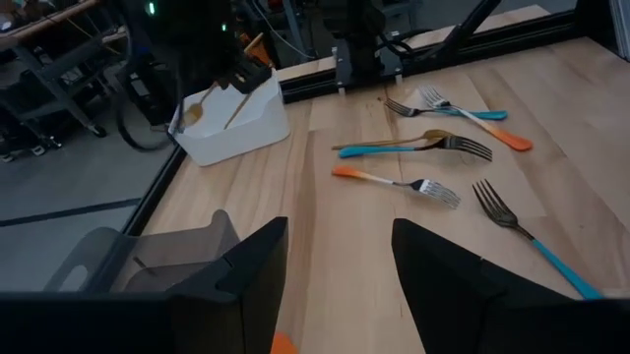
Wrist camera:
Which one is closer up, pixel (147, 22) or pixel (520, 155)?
pixel (147, 22)
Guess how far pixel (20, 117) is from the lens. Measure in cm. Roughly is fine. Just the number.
293
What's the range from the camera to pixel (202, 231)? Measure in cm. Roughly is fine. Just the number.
36
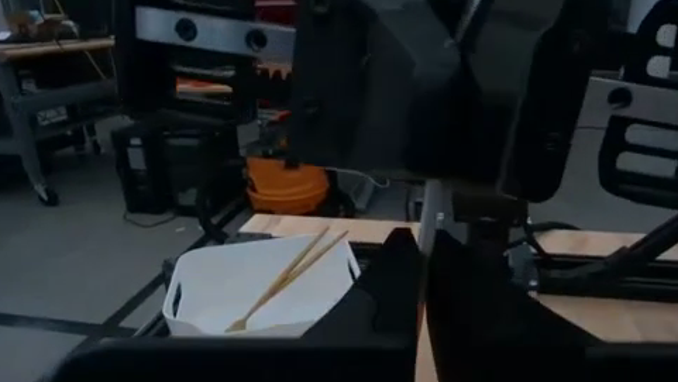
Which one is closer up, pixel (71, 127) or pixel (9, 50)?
pixel (9, 50)
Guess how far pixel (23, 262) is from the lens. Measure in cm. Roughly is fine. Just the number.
247
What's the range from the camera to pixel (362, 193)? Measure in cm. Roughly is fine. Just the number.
296
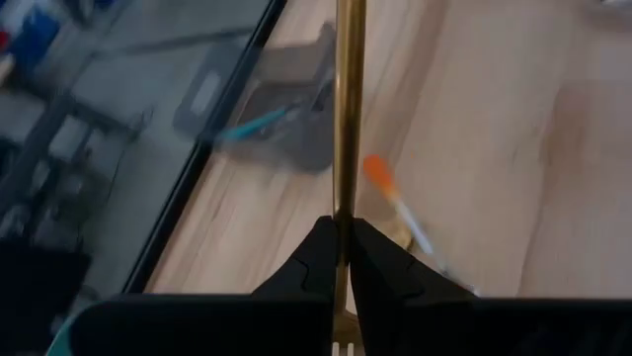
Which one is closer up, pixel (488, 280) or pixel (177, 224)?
pixel (488, 280)
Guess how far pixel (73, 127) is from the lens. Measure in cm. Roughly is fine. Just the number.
241
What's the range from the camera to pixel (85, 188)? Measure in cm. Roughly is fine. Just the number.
249
